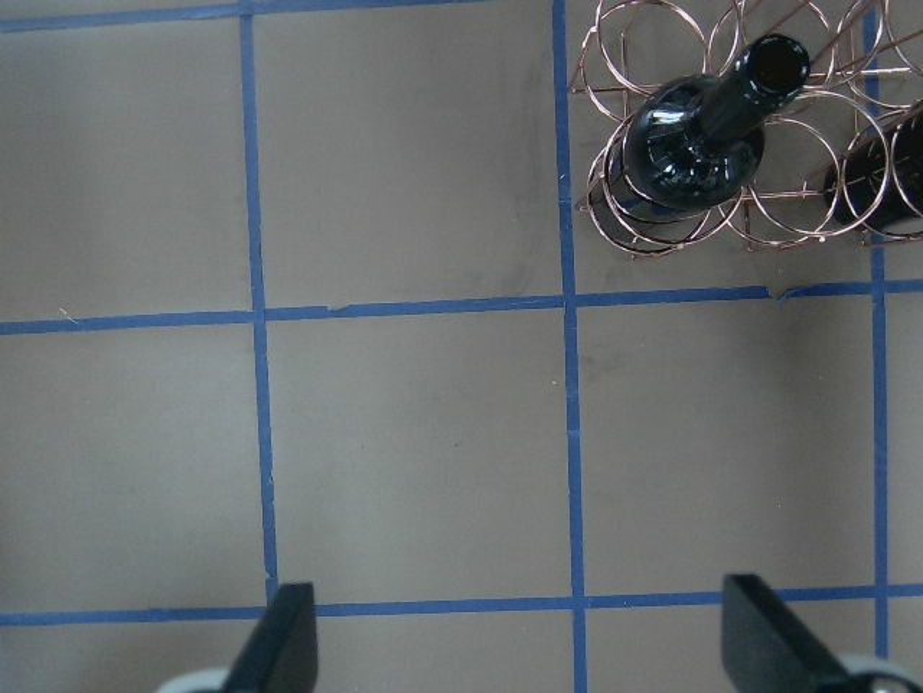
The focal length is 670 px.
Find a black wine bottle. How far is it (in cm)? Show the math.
Pixel: (694, 140)
Endpoints: (685, 76), (740, 188)
Size in pixels = √((740 - 685)² + (188 - 76)²) = 125 px
Actual size ≈ 6.5 cm
Distance = focal length · actual size / size in pixels = 670 · 6.5 / 125 = 34.8 cm
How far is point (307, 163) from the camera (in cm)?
52.2
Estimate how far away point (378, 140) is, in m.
0.52
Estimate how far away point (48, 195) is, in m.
0.53
